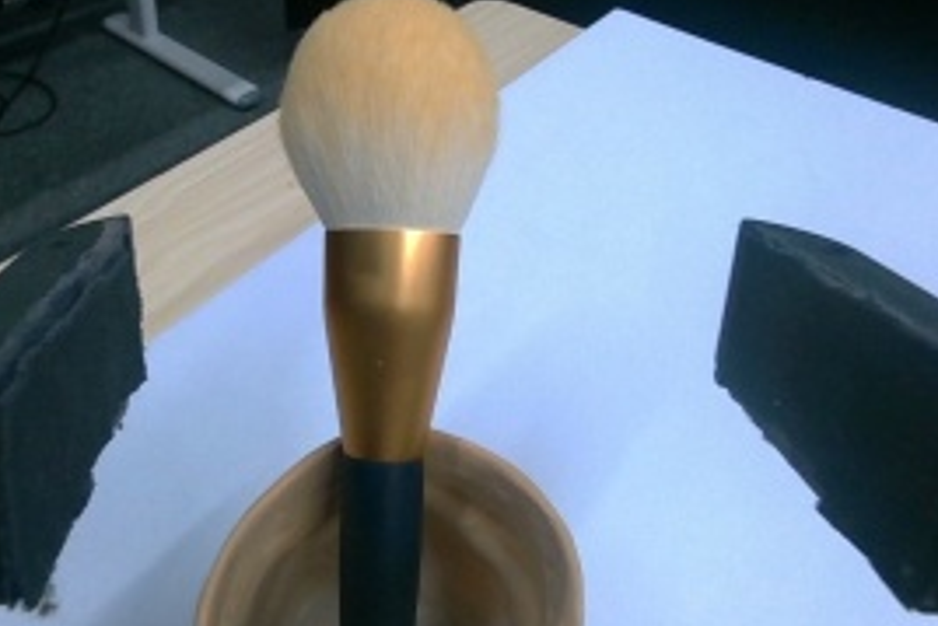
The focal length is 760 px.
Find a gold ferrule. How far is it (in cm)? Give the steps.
Pixel: (386, 267)
Opposite edges: (392, 232), (392, 459)
Span in pixels = 459 - 232 = 227 px
True span: about 4.5 cm
Distance from the camera = focal length * true span / span in pixels = 760 * 4.5 / 227 = 15.1 cm
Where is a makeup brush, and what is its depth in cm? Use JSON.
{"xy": [393, 85], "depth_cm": 14.8}
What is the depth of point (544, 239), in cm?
33.5
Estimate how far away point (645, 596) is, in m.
0.220
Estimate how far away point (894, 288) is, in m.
0.078
